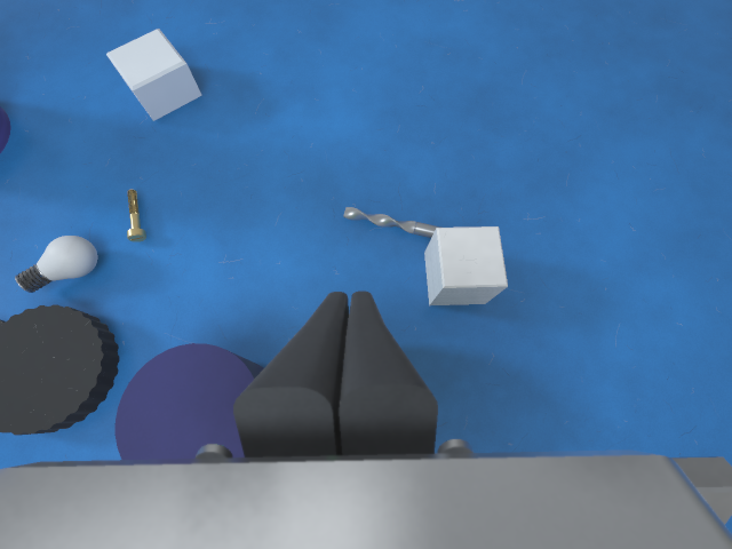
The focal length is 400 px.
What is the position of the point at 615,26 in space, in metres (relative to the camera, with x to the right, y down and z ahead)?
(0.187, -0.185, 0.298)

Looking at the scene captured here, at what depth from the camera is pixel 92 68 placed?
0.883ft

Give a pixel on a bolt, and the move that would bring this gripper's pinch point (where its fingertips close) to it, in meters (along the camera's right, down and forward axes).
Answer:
[135, 222], offset (-0.127, -0.040, 0.114)

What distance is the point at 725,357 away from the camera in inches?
8.75

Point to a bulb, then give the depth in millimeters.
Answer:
[60,263], 204 millimeters

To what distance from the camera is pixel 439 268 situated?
197mm

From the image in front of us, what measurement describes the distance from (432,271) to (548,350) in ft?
0.26

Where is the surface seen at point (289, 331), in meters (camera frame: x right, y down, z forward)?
(-0.042, 0.031, 0.218)

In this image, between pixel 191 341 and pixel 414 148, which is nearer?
pixel 191 341

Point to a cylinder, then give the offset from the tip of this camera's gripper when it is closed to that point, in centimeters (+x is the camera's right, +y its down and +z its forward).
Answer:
[183, 403], offset (-6.4, 3.8, 3.7)

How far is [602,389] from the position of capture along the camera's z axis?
214mm

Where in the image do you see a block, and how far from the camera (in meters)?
(464, 265), 0.195 meters

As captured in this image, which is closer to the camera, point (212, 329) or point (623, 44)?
point (212, 329)

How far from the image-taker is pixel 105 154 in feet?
0.81

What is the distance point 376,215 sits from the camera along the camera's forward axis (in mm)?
236

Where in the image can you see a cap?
(53, 368)

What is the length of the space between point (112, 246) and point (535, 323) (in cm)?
24.5

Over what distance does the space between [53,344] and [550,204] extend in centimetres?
28.5

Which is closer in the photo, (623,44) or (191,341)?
(191,341)

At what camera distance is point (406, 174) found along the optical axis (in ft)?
0.83

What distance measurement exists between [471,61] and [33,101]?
294mm

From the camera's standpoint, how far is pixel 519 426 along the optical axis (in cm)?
20.7
